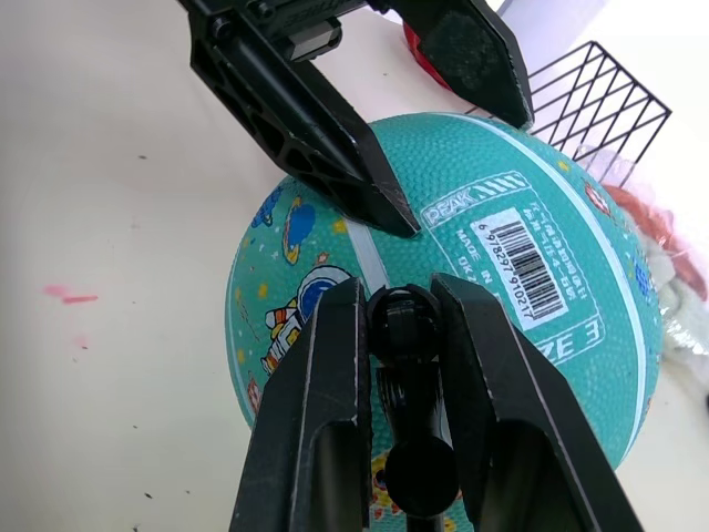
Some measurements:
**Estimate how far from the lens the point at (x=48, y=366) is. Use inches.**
7.5 inches

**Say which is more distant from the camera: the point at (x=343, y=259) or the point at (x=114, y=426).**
the point at (x=114, y=426)

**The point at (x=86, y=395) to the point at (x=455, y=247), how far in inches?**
7.0 inches

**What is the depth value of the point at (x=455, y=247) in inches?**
4.3 inches

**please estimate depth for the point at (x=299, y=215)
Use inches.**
5.1 inches

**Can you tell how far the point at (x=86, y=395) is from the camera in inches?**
7.5 inches

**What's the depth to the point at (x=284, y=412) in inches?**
2.4 inches

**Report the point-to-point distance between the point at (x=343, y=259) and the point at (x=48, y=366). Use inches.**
6.3 inches

